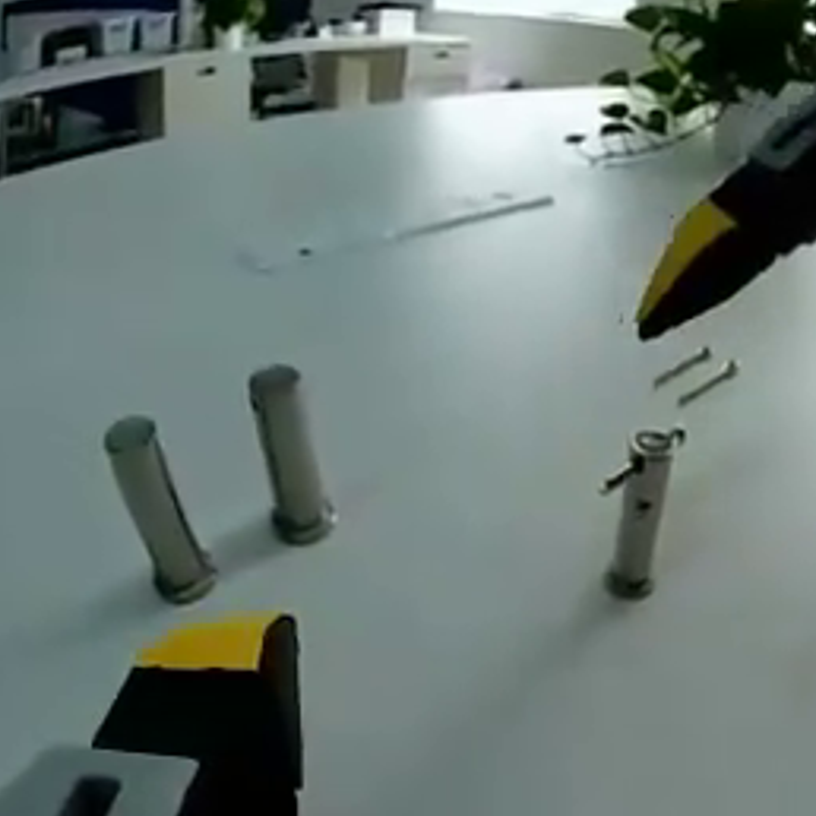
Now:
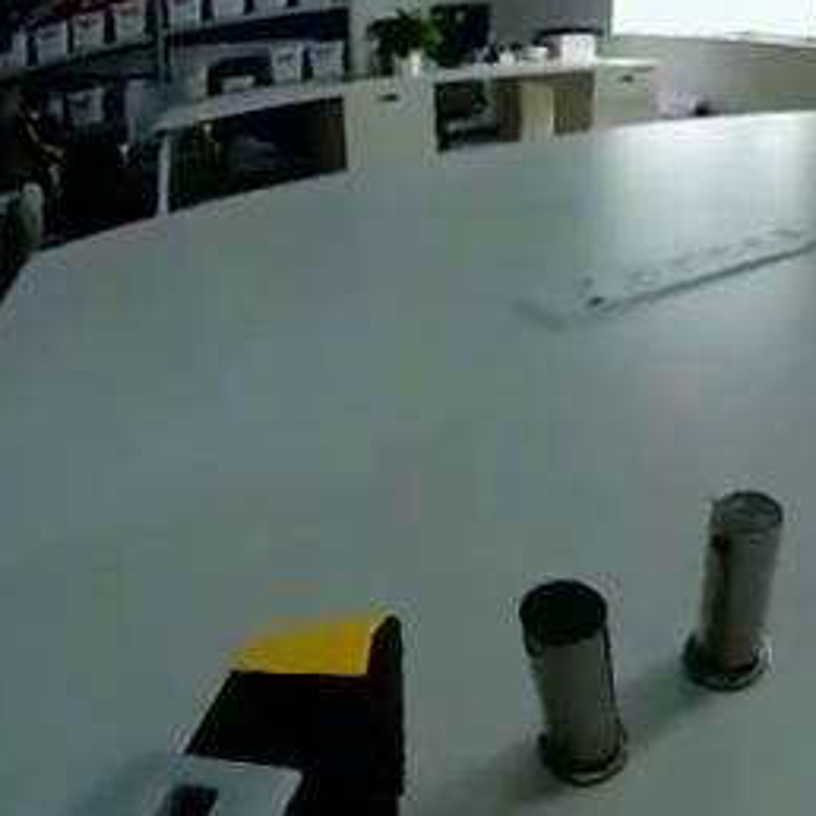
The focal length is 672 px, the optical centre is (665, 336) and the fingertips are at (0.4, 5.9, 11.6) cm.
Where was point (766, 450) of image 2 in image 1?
[407, 370]
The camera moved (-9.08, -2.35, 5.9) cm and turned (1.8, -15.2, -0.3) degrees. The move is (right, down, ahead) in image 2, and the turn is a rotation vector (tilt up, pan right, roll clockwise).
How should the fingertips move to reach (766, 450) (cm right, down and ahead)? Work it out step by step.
Same point in image 1: (407, 370)
Lens distortion: too large to triangulate
Depth ≈ 29.9 cm
Right of the camera ≈ 4.6 cm
Down from the camera ≈ 5.2 cm
From the fingertips = (right, down, depth) - fingertips = (4.6, 5.2, 29.9) - (0.4, 5.9, 11.6) = (4.2, -0.7, 18.3) cm
Between the fingers? no
